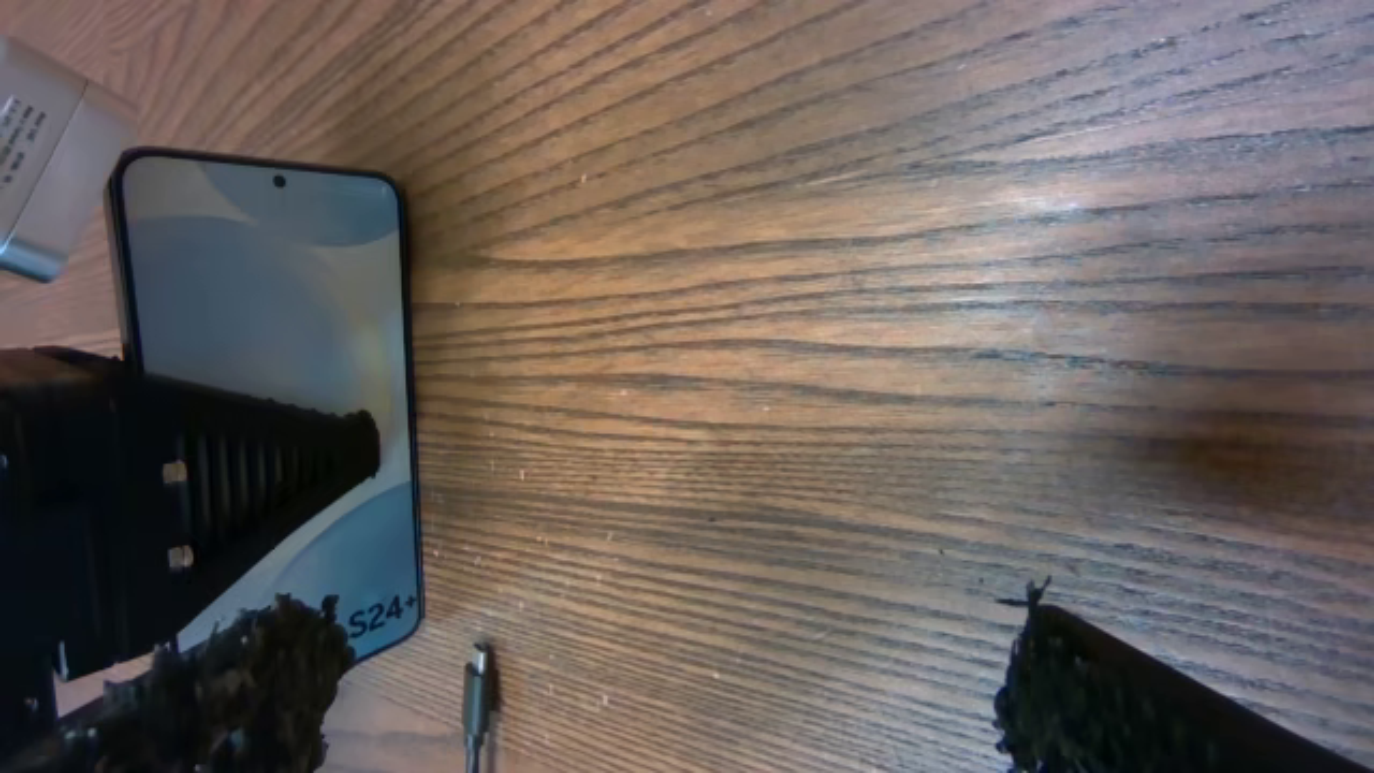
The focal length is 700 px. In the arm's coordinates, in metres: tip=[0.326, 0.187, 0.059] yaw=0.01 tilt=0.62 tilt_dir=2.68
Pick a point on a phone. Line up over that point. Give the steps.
Phone: pixel (254, 243)
Spot straight below the gripper: (848, 503)
Offset right in the image ≈ -0.149 m
Offset up in the image ≈ 0.056 m
Image right, in the arm's axes = (cos(yaw), sin(yaw)) = (cos(0.01), sin(0.01)) = (1.000, 0.010)
Image up, in the arm's axes = (-sin(yaw), cos(yaw)) = (-0.010, 1.000)
Move = offset right × image right + offset up × image up = -0.149 × (1.000, 0.010) + 0.056 × (-0.010, 1.000) = (-0.150, 0.055) m
New position = tip + move = (0.326, 0.187) + (-0.150, 0.055) = (0.176, 0.242) m
Distance to move = √((-0.150)² + 0.055²) = 0.160 m
Lined up already (within 0.02 m)? 0.160 ≥ 0.02, so no
